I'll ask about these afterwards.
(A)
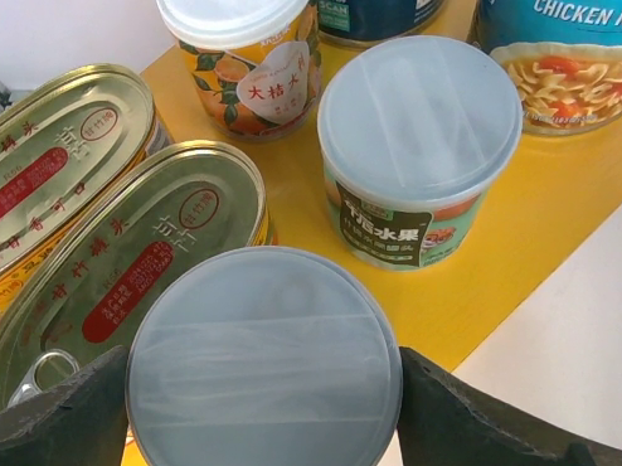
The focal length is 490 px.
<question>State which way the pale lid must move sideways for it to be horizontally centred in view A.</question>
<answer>left</answer>
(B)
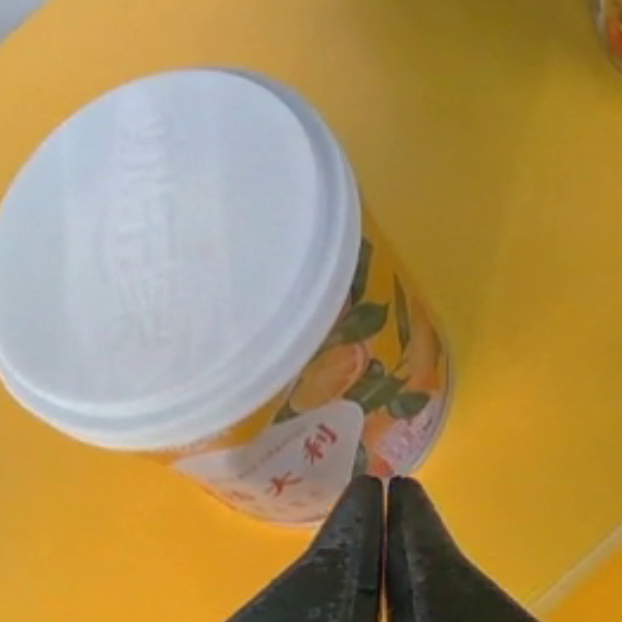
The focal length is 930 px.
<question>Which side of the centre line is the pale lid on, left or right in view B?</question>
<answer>left</answer>
